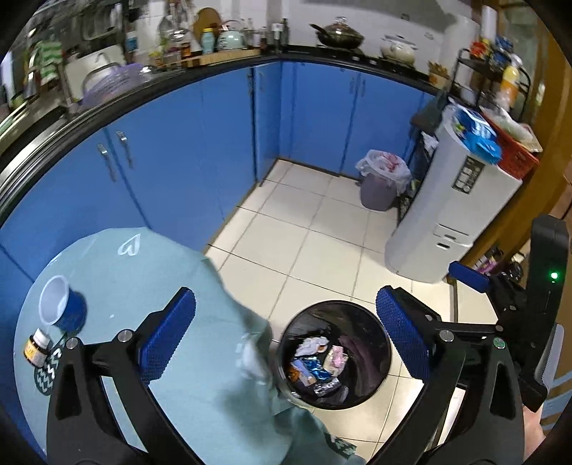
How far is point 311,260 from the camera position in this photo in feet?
3.359

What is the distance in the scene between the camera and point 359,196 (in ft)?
4.449

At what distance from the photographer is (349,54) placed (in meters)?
0.994

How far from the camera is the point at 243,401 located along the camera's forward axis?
184mm

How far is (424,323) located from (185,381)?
0.816ft

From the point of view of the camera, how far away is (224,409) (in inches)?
6.88

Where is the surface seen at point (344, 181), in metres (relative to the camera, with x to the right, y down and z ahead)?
(0.410, -0.337, 1.456)

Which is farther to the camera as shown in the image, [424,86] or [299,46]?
[299,46]

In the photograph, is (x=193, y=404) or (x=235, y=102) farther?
(x=235, y=102)

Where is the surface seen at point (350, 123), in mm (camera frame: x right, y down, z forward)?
(387, -632, 1159)

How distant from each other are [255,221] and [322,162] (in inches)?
25.55

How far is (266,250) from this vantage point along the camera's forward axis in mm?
1046

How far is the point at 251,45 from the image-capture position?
108.3 centimetres

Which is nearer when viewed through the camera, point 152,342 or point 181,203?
point 152,342

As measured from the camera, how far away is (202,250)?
1012mm

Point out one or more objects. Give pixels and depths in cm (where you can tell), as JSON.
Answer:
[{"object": "black bin", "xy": [371, 322], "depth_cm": 39.8}, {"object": "blue cup", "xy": [62, 307]}, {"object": "tabletop", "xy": [150, 279], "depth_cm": 27.5}]

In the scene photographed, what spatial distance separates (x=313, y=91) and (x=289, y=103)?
181mm

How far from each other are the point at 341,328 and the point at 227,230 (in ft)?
2.588
